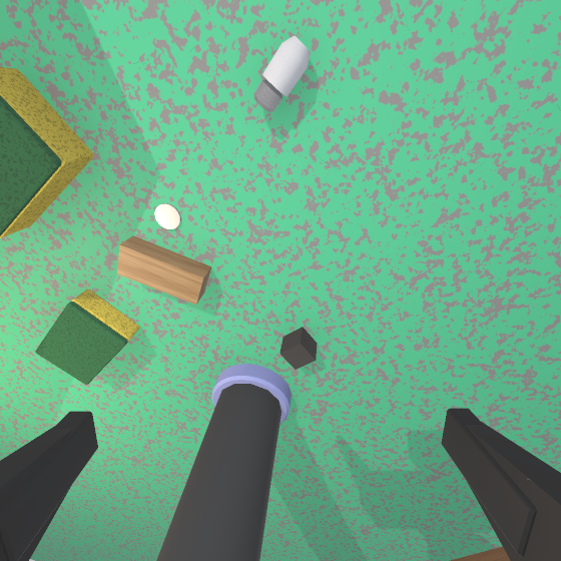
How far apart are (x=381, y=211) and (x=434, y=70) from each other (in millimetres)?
90

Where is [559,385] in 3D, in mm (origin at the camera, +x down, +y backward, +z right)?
(100, -287, 265)

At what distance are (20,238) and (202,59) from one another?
0.247 m

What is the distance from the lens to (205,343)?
1.076 feet

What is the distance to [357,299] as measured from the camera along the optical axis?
0.272m

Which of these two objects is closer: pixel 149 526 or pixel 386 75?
pixel 386 75

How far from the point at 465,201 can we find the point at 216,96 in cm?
19.1

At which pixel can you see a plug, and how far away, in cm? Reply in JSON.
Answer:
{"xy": [283, 73], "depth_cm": 17.9}

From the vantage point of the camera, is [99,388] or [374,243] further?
[99,388]

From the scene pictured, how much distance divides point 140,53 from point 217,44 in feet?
0.177

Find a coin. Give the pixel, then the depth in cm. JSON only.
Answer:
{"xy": [167, 216], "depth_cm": 25.7}

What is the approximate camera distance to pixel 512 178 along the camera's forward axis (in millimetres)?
206

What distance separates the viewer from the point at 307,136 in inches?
8.34

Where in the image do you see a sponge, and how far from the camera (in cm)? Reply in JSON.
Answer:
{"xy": [32, 153], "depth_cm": 20.6}

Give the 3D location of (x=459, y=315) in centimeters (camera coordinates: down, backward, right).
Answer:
(3.0, -26.5, 15.7)

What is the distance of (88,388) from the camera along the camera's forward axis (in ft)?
1.319

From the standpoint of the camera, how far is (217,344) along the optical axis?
1.070 ft

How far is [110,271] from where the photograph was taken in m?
0.298

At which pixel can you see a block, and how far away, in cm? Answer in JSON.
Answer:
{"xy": [299, 348], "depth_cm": 27.9}

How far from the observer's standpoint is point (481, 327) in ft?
0.879

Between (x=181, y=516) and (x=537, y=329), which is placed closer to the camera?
(x=181, y=516)
